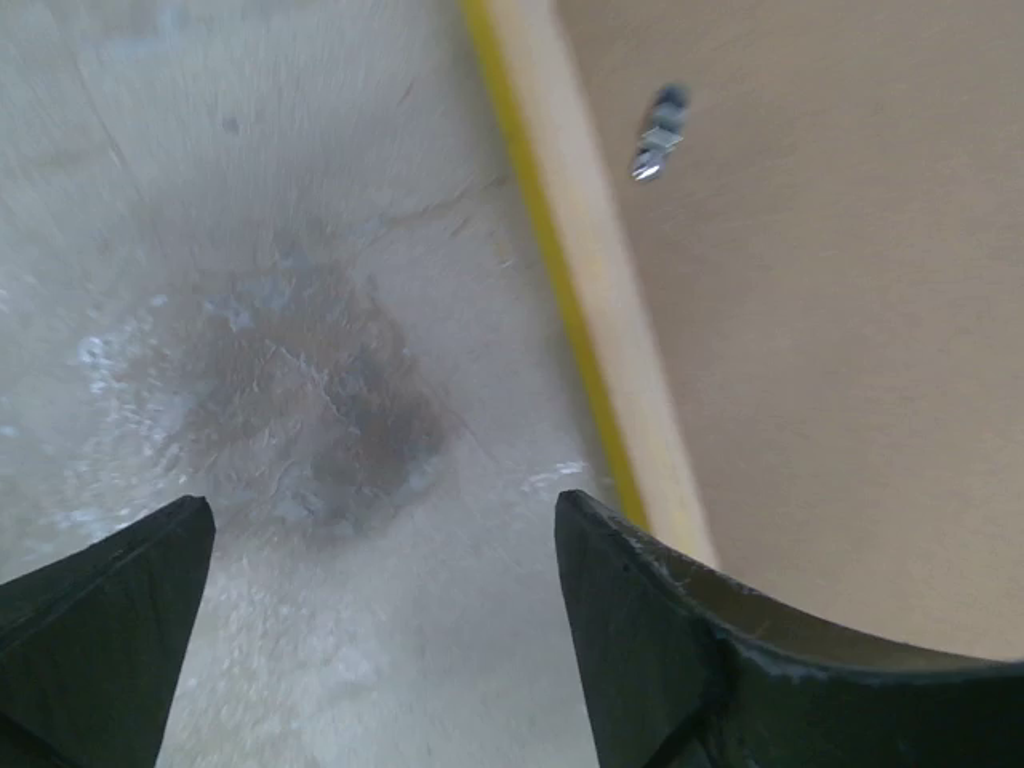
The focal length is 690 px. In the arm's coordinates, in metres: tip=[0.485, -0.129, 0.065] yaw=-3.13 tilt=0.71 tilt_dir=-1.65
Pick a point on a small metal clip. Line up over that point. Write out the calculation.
Small metal clip: at (661, 136)
Going straight down, the gripper lands at: (379, 467)
Gap right in the picture ≈ 0.071 m
Gap up in the picture ≈ 0.086 m
Picture right, in the arm's axes = (cos(yaw), sin(yaw)) = (cos(-3.13), sin(-3.13)) = (-1.000, -0.012)
Picture up, in the arm's axes = (-sin(yaw), cos(yaw)) = (0.012, -1.000)
Move = gap right × picture right + gap up × picture up = 0.071 × (-1.000, -0.012) + 0.086 × (0.012, -1.000) = (-0.070, -0.087) m
Target = tip + move = (0.485, -0.129) + (-0.070, -0.087) = (0.415, -0.216) m
Distance to move = √((-0.070)² + (-0.087)²) = 0.112 m
Lined up to begin with (within 0.02 m)? 0.112 ≥ 0.02, so no
